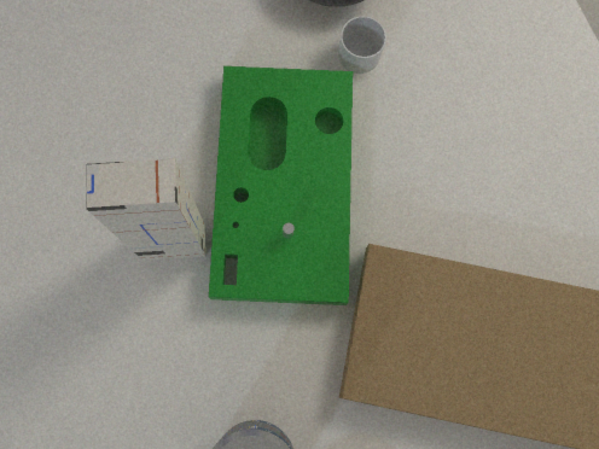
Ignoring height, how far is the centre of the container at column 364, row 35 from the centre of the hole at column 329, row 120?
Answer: Around 8 centimetres.
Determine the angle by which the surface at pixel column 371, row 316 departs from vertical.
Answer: Around 90°.
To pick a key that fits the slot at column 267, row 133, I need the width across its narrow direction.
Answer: Around 3 centimetres.
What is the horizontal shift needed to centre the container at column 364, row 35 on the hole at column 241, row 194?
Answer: Around 18 centimetres.
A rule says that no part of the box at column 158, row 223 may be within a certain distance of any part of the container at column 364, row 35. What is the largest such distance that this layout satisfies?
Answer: Around 19 centimetres.
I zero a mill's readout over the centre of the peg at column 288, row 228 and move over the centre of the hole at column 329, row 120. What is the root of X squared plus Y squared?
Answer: Around 11 centimetres.
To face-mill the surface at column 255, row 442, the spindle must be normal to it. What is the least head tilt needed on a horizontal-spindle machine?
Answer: Around 88°.
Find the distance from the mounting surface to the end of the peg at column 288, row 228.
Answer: Around 2 centimetres.
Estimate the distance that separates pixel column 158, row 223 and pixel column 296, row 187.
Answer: Around 17 centimetres.
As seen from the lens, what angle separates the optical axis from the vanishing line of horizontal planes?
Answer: Around 79°.
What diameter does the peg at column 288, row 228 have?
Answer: Around 1 centimetre.
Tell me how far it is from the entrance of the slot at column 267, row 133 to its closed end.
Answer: Around 2 centimetres.
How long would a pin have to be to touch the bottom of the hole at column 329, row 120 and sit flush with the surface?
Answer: Around 2 centimetres.
